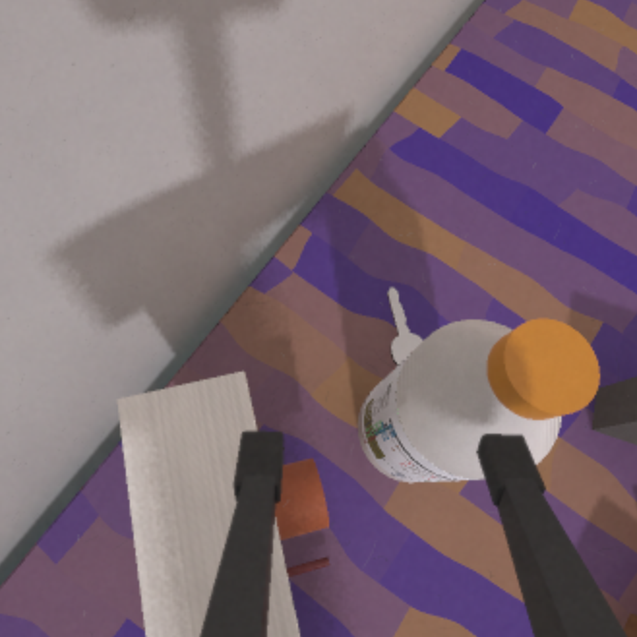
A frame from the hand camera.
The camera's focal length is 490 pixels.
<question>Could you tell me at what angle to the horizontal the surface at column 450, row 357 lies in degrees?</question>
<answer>60</answer>
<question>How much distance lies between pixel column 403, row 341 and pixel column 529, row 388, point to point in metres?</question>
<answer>0.174</answer>
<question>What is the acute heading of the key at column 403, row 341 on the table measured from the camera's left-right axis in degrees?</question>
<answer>79</answer>
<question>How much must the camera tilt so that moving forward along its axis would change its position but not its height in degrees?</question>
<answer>70</answer>
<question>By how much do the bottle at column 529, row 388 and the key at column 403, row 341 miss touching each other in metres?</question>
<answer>0.005</answer>
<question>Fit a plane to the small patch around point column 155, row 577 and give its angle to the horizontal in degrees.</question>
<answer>0</answer>
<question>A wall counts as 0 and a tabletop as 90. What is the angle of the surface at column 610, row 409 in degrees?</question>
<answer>0</answer>
